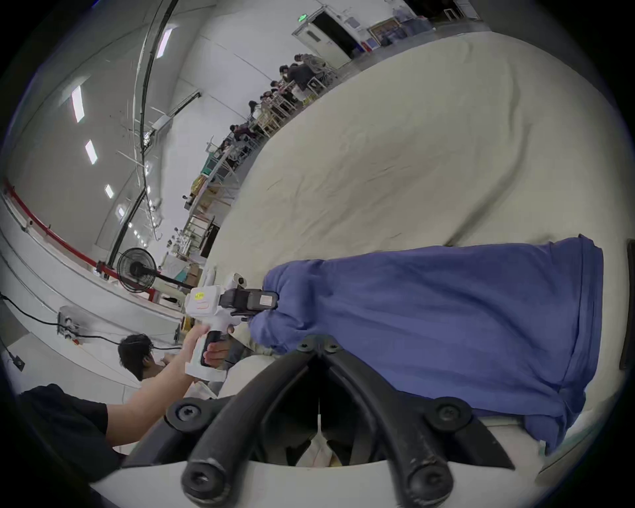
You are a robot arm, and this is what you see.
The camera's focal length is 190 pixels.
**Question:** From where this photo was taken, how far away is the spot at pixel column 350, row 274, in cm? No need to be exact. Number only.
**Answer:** 27

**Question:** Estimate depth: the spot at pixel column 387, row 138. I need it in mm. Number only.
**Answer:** 351

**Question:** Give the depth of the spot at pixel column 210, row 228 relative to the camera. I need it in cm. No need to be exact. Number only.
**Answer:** 197

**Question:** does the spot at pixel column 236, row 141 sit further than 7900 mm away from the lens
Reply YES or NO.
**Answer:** NO.

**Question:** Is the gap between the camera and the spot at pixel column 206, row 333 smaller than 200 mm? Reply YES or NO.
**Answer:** NO.

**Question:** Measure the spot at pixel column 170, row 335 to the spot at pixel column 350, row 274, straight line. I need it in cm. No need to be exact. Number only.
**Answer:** 211

